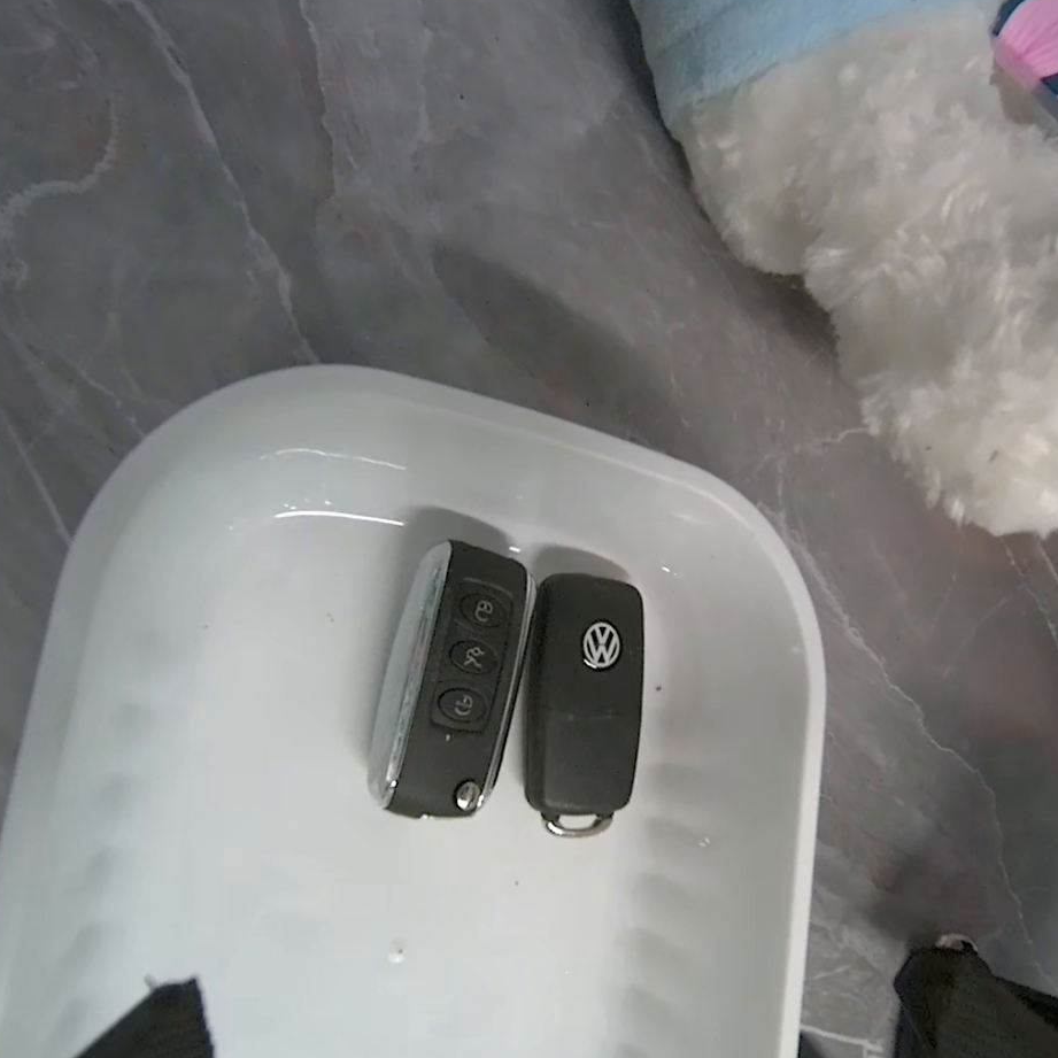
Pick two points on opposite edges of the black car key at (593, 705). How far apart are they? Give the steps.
Physical size ≈ 3.3 cm
Edge pixels: (527, 701), (642, 708)
Size in the image = √((642 - 527)² + (708 - 701)²) = 115 px
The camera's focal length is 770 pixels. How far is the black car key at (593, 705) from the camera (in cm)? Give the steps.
Depth = focal length · physical size / size in the image = 770 · 3.3 / 115 = 22.1 cm
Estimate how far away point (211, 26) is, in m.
0.20
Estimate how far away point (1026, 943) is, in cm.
31.6
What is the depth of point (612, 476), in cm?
18.1
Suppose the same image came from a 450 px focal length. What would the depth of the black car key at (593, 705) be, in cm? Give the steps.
Depth = focal length · physical size / size in the image = 450 · 3.3 / 115 = 12.9 cm
